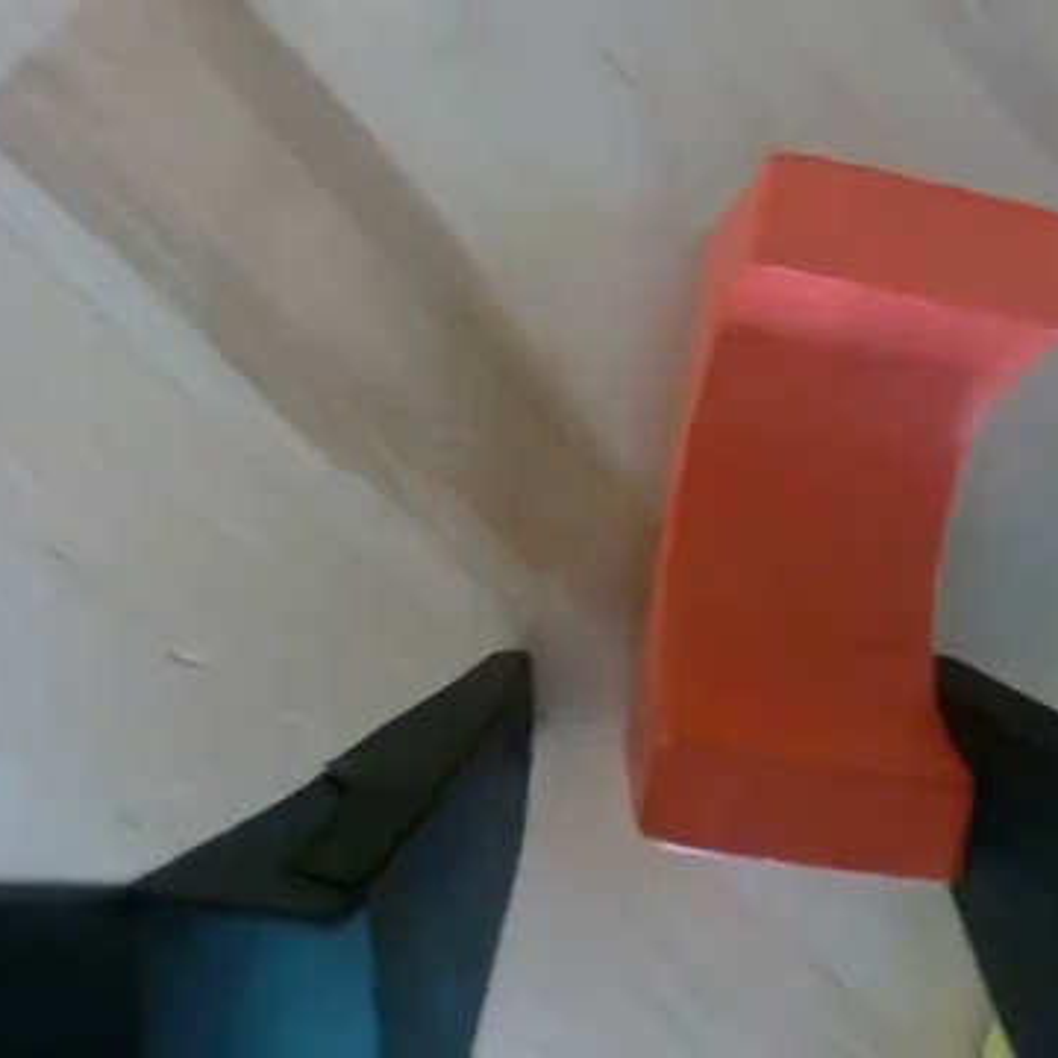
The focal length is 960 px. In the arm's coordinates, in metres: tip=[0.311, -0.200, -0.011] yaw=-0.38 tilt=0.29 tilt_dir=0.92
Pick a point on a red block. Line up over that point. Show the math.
Red block: pixel (836, 530)
Spot straight below the gripper: (738, 703)
Gap right in the picture ≈ 0.008 m
Gap up in the picture ≈ 0.020 m
Picture right, in the arm's axes = (cos(yaw), sin(yaw)) = (cos(-0.38), sin(-0.38)) = (0.929, -0.371)
Picture up, in the arm's axes = (-sin(yaw), cos(yaw)) = (0.371, 0.929)
Move = gap right × picture right + gap up × picture up = 0.008 × (0.929, -0.371) + 0.020 × (0.371, 0.929) = (0.015, 0.016) m
Goal = tip + move = (0.311, -0.200) + (0.015, 0.016) = (0.326, -0.184) m
Distance to move = √(0.015² + 0.016²) = 0.022 m
Lined up already (within 0.02 m)? 0.022 ≥ 0.02, so no
